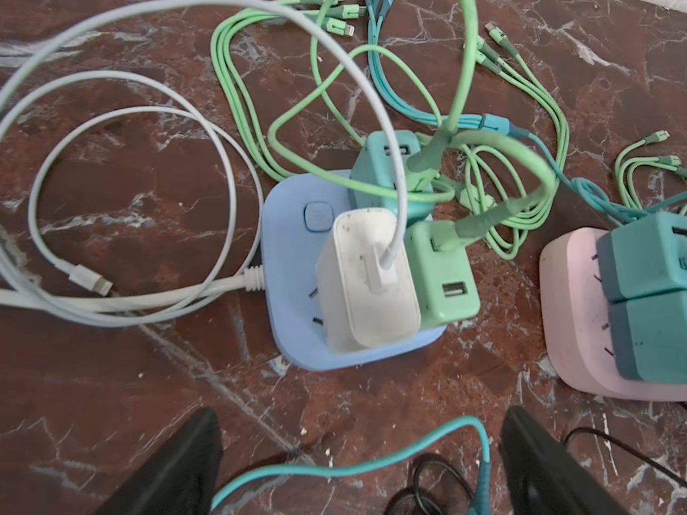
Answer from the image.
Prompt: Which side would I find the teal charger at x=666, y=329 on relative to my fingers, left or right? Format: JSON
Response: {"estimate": "right"}

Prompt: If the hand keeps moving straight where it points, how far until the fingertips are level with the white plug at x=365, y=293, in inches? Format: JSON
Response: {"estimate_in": 1.6}

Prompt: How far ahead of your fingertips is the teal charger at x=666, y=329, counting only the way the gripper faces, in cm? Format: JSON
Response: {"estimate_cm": 8.3}

